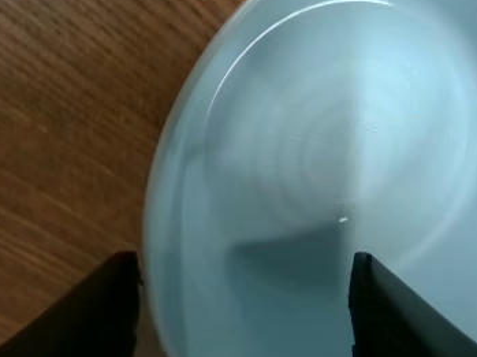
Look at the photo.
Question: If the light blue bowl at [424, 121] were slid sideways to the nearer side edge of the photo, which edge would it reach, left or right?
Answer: right

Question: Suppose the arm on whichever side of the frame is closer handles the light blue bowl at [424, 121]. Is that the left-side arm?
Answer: no

